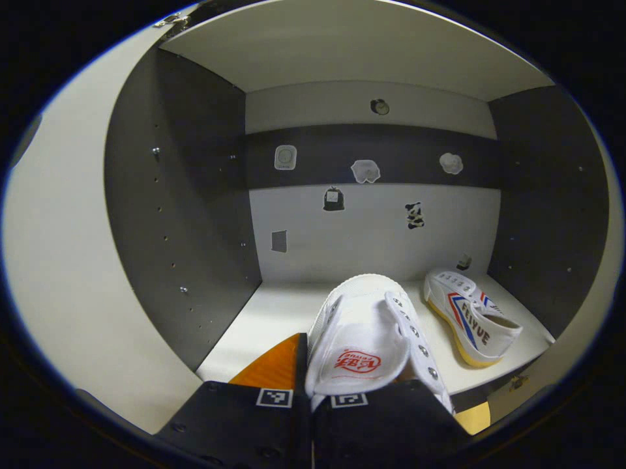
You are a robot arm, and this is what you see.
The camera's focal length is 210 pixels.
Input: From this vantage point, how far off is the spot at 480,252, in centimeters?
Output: About 32.7 cm.
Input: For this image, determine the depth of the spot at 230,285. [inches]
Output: About 11.5 in.
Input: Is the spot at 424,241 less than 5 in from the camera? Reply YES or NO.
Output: NO.
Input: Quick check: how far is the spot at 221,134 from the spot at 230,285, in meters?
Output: About 0.258 m.
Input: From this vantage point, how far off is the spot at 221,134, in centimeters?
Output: About 25.0 cm.
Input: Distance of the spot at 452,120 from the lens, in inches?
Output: About 10.1 in.
